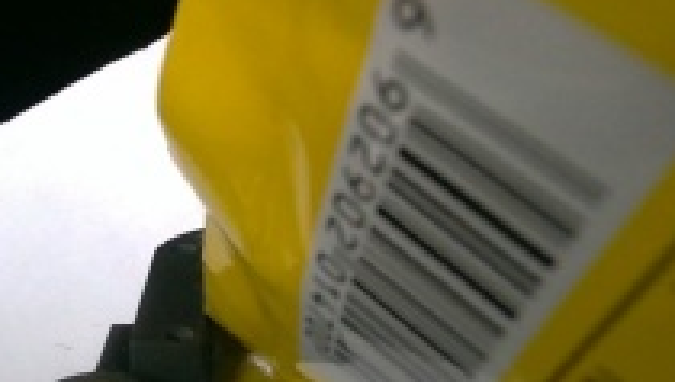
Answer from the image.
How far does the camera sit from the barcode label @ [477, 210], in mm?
51 mm.
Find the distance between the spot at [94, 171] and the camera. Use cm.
35.4 cm.
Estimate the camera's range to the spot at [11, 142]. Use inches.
15.0 in.
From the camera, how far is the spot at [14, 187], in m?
0.349 m.
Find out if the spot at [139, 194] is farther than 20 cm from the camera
Yes.
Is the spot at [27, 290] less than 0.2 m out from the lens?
No.
